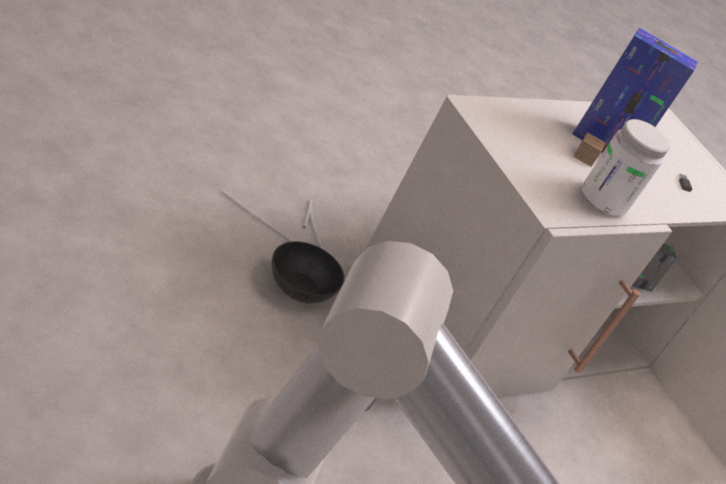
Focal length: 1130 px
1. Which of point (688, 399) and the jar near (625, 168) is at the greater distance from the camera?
It would be point (688, 399).
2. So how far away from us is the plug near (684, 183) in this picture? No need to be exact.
Depth: 1.6 m.
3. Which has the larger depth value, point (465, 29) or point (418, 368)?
Point (465, 29), by depth.
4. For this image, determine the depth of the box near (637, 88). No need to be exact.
The depth is 1.5 m.
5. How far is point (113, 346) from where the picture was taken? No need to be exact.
Maybe 1.4 m.
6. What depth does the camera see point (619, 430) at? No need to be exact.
1.7 m, roughly.
